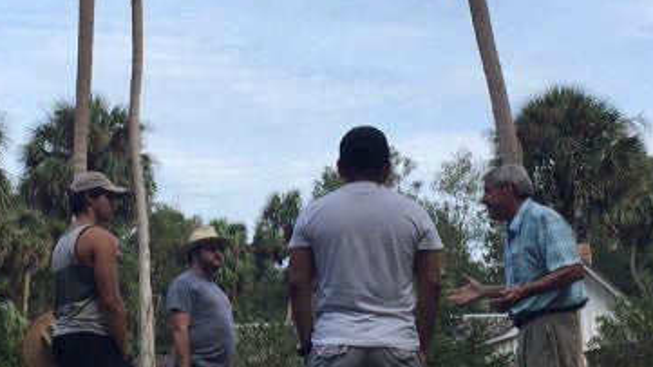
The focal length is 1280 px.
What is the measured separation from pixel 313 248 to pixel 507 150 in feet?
51.2

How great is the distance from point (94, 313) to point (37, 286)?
42.3 metres

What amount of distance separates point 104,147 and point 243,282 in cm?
1804

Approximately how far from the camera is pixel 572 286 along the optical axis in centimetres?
670

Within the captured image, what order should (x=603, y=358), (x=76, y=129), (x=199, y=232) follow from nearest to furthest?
(x=199, y=232), (x=76, y=129), (x=603, y=358)

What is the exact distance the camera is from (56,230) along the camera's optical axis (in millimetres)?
39610

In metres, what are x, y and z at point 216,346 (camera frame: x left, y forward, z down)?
(0.69, 8.00, 1.01)

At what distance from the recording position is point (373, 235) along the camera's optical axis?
17.0 ft

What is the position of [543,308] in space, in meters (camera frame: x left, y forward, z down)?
(-1.12, 6.71, 0.64)

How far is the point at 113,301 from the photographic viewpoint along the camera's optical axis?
6.42 metres

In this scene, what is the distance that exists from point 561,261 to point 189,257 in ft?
8.58

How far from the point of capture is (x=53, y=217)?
3860 cm

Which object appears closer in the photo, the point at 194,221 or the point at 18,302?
the point at 18,302

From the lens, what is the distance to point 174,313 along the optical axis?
25.4 ft

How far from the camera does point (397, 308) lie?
17.0 feet

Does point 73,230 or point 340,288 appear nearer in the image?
point 340,288

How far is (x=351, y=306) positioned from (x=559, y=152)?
27.4 meters

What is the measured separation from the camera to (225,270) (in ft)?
172

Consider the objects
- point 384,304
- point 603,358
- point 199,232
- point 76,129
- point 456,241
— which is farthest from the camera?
point 456,241

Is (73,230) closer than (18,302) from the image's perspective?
Yes

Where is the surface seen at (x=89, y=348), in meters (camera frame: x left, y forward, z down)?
(1.20, 6.49, 0.84)

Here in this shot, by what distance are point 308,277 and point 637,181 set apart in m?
28.2

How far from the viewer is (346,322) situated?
201 inches
